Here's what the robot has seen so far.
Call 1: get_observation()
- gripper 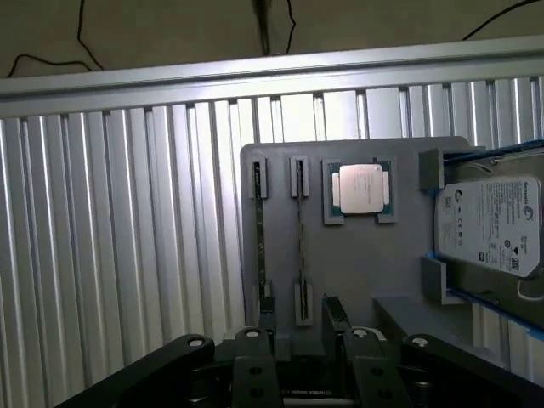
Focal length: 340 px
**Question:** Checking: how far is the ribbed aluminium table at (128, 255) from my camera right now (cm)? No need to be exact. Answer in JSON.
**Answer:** {"value_cm": 31}

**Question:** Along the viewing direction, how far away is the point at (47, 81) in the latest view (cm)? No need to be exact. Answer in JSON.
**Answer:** {"value_cm": 31}

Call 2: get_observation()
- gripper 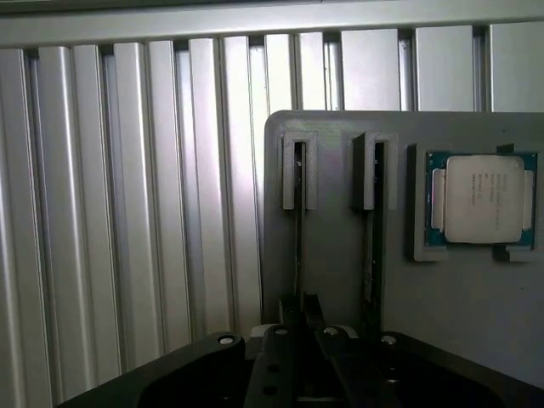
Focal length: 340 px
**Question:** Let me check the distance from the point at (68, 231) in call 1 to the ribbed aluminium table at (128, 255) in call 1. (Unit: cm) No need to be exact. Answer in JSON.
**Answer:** {"value_cm": 6}

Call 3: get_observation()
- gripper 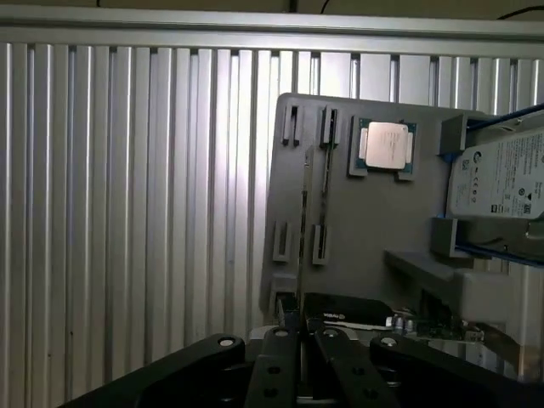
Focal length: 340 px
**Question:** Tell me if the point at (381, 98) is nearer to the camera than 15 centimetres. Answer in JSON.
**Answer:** {"value": false}

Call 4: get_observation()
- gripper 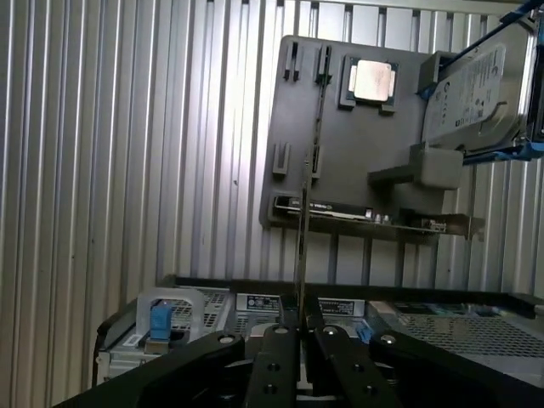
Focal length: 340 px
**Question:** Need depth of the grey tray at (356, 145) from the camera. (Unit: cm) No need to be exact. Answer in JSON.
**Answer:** {"value_cm": 38}

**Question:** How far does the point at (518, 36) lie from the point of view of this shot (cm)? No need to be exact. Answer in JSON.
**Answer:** {"value_cm": 25}

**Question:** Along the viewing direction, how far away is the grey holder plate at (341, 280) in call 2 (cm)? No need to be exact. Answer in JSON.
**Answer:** {"value_cm": 18}

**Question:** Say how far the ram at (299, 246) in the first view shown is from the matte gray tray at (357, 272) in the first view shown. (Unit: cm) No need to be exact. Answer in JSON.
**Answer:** {"value_cm": 6}

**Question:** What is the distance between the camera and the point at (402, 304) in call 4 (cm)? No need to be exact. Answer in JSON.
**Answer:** {"value_cm": 37}

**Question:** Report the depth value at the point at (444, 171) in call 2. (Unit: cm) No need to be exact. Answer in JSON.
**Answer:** {"value_cm": 16}

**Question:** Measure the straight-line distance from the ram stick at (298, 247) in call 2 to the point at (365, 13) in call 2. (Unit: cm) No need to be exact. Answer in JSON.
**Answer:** {"value_cm": 13}

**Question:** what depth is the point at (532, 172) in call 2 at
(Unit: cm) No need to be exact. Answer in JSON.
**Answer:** {"value_cm": 16}

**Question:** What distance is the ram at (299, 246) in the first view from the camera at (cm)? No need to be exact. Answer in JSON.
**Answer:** {"value_cm": 30}

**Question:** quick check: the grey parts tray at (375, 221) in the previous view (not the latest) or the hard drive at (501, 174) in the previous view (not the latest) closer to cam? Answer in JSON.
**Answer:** {"value": "hard drive"}

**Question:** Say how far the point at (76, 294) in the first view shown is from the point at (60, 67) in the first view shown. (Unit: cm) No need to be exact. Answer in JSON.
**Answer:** {"value_cm": 111}

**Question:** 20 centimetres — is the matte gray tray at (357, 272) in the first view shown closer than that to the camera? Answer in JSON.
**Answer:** {"value": false}

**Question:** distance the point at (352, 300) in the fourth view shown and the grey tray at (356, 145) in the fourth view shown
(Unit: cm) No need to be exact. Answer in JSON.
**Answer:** {"value_cm": 17}

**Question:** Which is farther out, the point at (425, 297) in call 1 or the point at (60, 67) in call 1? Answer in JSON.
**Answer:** {"value": "point at (60, 67) in call 1"}

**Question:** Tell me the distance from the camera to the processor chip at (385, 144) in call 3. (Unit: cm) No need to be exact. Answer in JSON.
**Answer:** {"value_cm": 31}

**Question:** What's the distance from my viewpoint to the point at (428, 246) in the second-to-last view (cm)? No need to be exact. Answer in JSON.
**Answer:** {"value_cm": 33}

